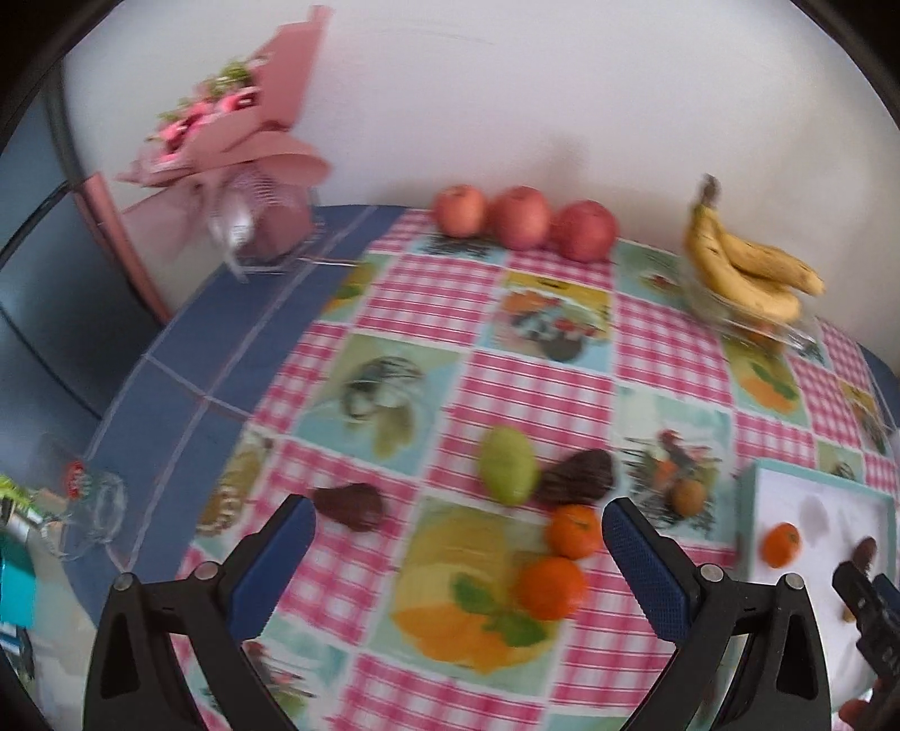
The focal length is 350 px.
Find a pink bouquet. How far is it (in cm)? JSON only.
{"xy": [226, 145], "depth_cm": 20.5}
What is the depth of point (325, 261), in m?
0.400
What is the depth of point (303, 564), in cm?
20.5
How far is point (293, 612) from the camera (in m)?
0.185
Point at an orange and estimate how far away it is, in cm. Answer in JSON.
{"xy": [551, 587], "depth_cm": 16.4}
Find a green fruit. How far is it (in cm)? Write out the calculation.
Position in the image: (507, 463)
Endpoints: (508, 426), (508, 505)
Size in the image = 505 - 426 = 79 px
Actual size ≈ 5.0 cm
Distance = focal length × actual size / size in the image = 350 × 5.0 / 79 = 22.2 cm
